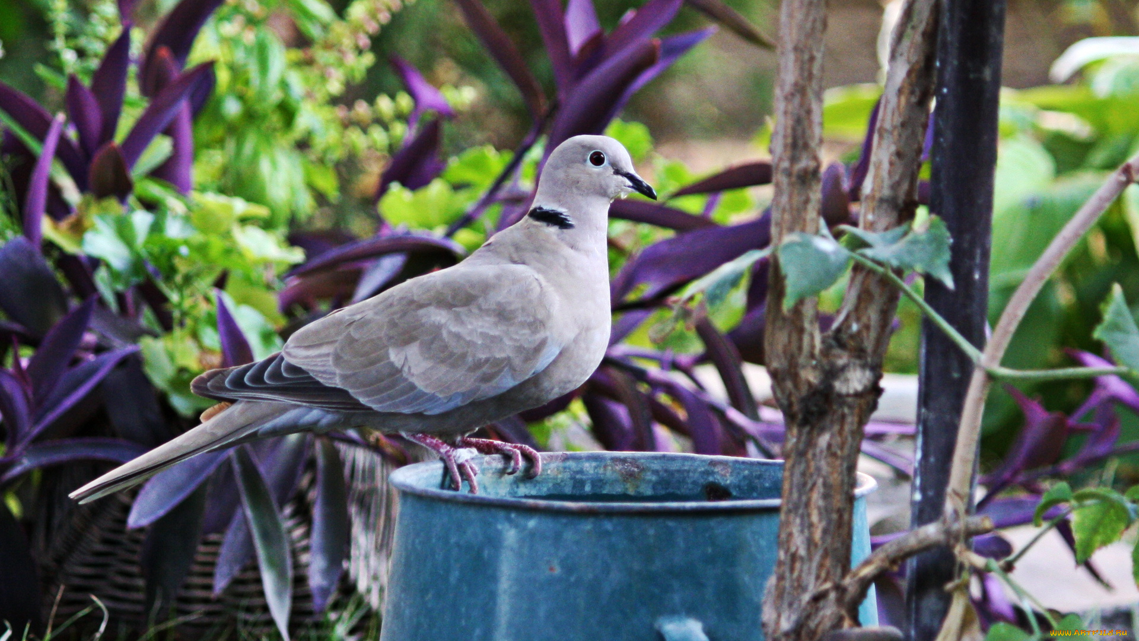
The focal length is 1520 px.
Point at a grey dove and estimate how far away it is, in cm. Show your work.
Pixel: (440, 336)
Endpoints: (80, 501), (654, 195)
Size in pixels = sqrt((654 - 80)^2 + (501 - 195)^2) = 650 px
Real size ≈ 34.2 cm
Distance = focal length * real size / size in pixels = 1520 * 34.2 / 650 = 80.0 cm
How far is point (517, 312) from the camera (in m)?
0.794
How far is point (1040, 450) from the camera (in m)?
1.020
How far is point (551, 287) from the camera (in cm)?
80.5
